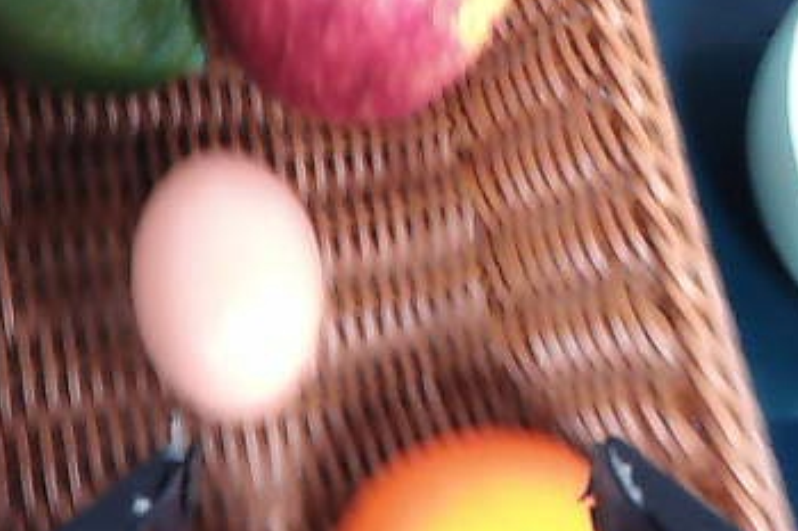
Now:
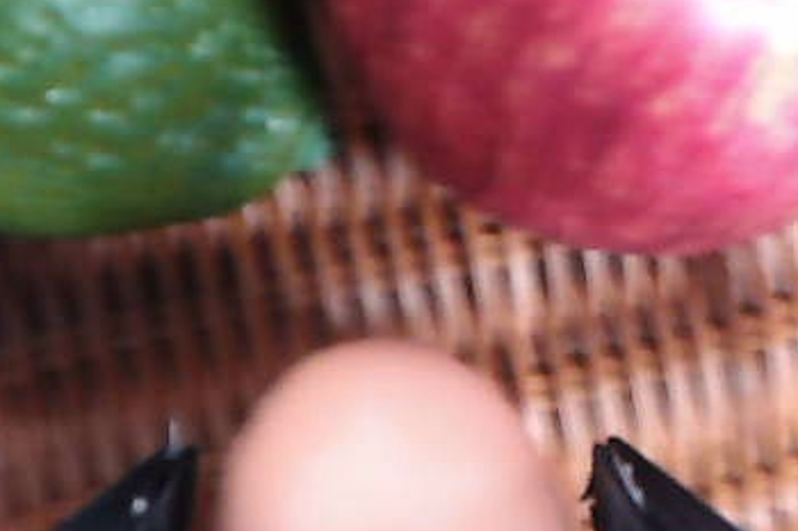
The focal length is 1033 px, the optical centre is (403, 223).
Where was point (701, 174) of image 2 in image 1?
[367, 43]
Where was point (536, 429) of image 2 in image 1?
[304, 245]
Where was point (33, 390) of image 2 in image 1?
[21, 199]
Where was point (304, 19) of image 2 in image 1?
out of view
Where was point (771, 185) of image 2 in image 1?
[396, 53]
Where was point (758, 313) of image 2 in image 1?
[424, 194]
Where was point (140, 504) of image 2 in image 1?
on the gripper
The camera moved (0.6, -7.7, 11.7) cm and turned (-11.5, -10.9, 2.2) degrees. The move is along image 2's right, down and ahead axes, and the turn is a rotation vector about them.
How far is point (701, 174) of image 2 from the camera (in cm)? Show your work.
Match in image 1: (367, 43)
Lens distortion: small
Corrected for the turn = (367, 43) rotated by (11.5, 10.9, -2.2) degrees = (558, -188)
Disparity in y = -188 - 174 = -362 px
Pixels from centre = -188 - 223 = -411 px
Depth = (focal length * move down - pixels from centre * move ahead) / disparity = (1033 * (-7.7) - (-411) * 11.7) / (-362) = (-7954.1 - (-4808.7)) / (-362) = -3145.4 / (-362) = 8.7 cm
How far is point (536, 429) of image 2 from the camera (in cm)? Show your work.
Match in image 1: (304, 245)
Lens distortion: small
Corrected for the turn = (304, 245) rotated by (11.5, 10.9, -2.2) degrees = (499, 35)
Disparity in y = 35 - 429 = -394 px
Pixels from centre = 35 - 223 = -188 px
Depth = (focal length * move down - pixels from centre * move ahead) / disparity = (1033 * (-7.7) - (-188) * 11.7) / (-394) = (-7954.1 - (-2199.6)) / (-394) = -5754.5 / (-394) = 14.6 cm
